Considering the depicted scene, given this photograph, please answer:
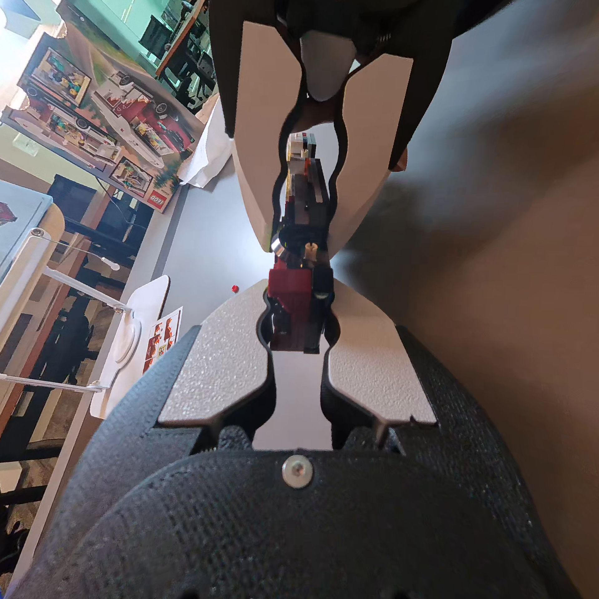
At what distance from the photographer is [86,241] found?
4.601 ft

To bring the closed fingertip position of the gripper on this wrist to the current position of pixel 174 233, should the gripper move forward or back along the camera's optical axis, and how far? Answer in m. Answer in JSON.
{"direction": "forward", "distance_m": 0.337}

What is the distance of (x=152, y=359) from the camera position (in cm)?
34.6

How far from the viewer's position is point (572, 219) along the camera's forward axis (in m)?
0.120

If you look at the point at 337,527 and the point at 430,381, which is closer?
the point at 337,527

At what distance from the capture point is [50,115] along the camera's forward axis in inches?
16.96

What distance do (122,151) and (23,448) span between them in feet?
5.242

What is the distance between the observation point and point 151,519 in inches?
1.70

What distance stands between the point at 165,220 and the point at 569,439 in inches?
25.47

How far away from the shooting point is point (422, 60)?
0.337 feet

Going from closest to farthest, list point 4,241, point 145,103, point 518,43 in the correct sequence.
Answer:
point 518,43 < point 4,241 < point 145,103

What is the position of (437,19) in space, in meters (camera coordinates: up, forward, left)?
(0.109, 0.098, -0.054)

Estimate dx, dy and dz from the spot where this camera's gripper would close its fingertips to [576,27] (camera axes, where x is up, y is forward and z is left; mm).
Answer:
(152, 4, -164)

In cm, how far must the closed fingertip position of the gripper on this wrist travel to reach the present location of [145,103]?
59.4

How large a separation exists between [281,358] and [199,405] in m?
0.140

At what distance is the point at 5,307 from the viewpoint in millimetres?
278

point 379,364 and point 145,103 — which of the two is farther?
point 145,103

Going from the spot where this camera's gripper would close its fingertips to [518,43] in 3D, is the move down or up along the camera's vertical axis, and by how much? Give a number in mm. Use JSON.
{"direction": "up", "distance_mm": 163}

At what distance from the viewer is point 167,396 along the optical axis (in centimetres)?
6.8

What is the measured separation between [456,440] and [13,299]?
42.8 cm

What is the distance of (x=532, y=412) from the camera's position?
0.106 m

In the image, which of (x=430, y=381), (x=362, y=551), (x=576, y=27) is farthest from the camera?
(x=576, y=27)

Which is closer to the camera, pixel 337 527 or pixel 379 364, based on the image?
pixel 337 527

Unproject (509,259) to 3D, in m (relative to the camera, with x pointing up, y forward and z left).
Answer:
(0.021, 0.130, -0.109)

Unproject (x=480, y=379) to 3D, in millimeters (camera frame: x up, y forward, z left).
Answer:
(-38, 121, -87)

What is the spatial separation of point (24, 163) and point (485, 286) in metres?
4.737

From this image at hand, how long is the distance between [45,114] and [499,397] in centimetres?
70.7
